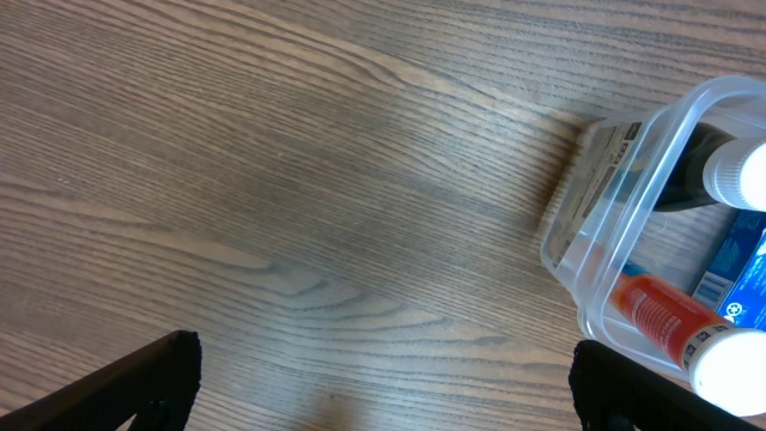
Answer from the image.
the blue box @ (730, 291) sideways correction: 0.222 metres right
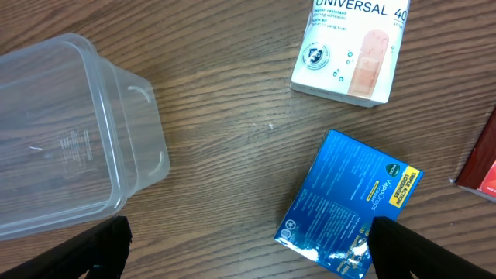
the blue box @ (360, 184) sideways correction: 0.095 metres right
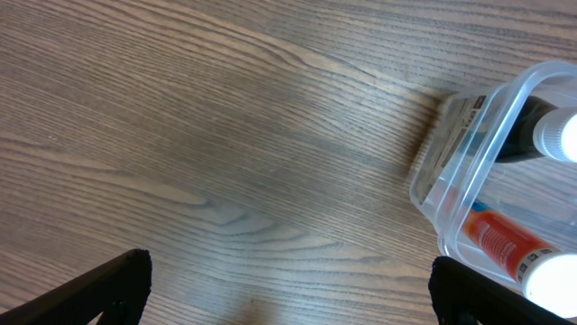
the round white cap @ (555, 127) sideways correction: 0.143 metres right
